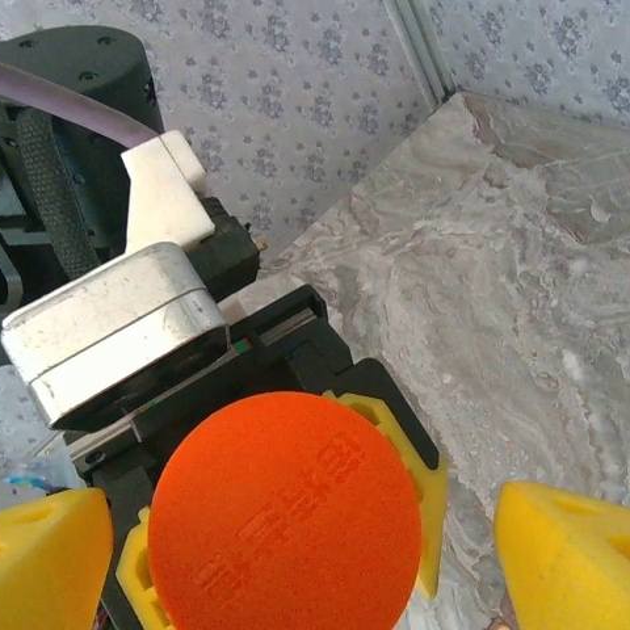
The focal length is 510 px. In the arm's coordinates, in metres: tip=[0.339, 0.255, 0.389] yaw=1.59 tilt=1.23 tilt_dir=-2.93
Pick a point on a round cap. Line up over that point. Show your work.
Round cap: pixel (285, 517)
Where the gripper would land: (302, 509)
Error right in the image ≈ -0.001 m
Error up in the image ≈ -0.002 m
Image right, in the arm's axes = (cos(yaw), sin(yaw)) = (cos(1.59), sin(1.59)) = (-0.019, 1.000)
Image up, in the arm's axes = (-sin(yaw), cos(yaw)) = (-1.000, -0.019)
Move = error right × image right + error up × image up = -0.001 × (-0.019, 1.000) + (-0.002) × (-1.000, -0.019) = (0.002, -0.001) m
New position = tip + move = (0.339, 0.255) + (0.002, -0.001) = (0.341, 0.254) m
Length of the move = √(0.002² + (-0.001)²) = 0.002 m
Lined up before moving (within 0.02 m)? 0.002 < 0.02, so yes
